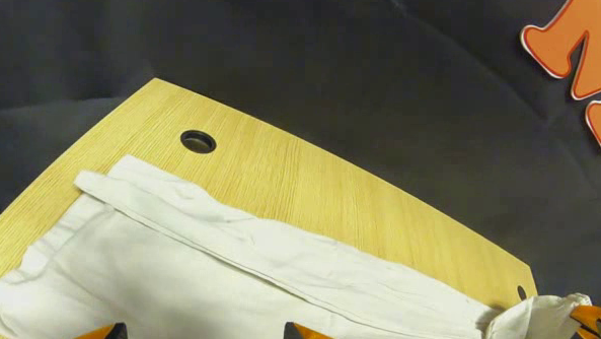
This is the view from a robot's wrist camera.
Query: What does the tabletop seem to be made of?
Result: Wood or wood-look laminate
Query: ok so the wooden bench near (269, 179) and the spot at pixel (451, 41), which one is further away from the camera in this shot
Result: the wooden bench near (269, 179)
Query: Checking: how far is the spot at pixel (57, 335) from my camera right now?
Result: 17.3 centimetres
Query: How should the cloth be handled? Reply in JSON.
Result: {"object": "white cloth", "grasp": "pinch an edge or corner", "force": "gentle", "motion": "lift slowly, then lay it flat"}
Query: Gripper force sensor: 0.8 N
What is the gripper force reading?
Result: The gripper force sensor reads 0.8 N.
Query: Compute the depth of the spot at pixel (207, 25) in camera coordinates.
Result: 41.1 centimetres
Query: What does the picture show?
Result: A white cloth lies partly folded over a light wood-look tabletop, with a dark backdrop behind it and orange gripper parts at the edges.
